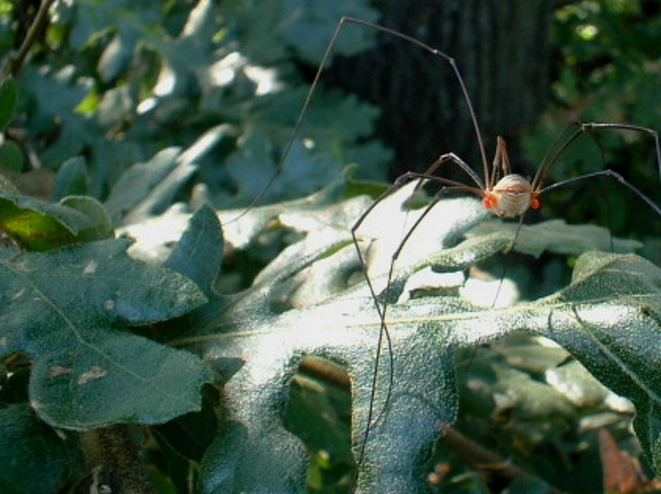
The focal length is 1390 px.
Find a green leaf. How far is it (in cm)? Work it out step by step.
Location: (157, 179)
Opposite edges: (110, 215), (226, 129)
Apparent size = √((226 - 110)² + (215 - 129)²) = 144 px
Real size ≈ 2.5 cm
Distance = focal length · real size / apparent size = 1390 · 2.5 / 144 = 24.1 cm
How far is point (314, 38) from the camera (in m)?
0.322
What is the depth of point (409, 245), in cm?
21.1
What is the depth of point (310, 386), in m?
0.211
